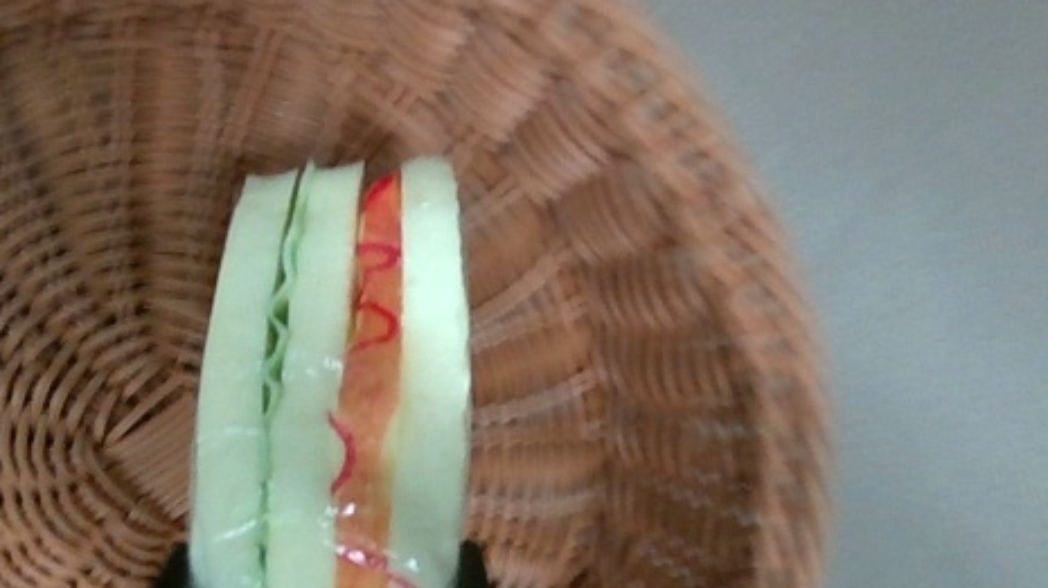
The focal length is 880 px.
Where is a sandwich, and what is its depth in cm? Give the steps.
Location: (330, 456)
Opposite edges: (193, 453), (465, 472)
Size in the image = sqrt((465 - 193)**2 + (472 - 453)**2) = 273 px
True size ~ 4.8 cm
Depth = focal length * true size / size in the image = 880 * 4.8 / 273 = 15.5 cm
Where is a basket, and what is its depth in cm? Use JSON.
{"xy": [23, 23], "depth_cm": 18.6}
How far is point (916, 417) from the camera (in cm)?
23.2
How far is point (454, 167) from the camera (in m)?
0.20
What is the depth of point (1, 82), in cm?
19.2
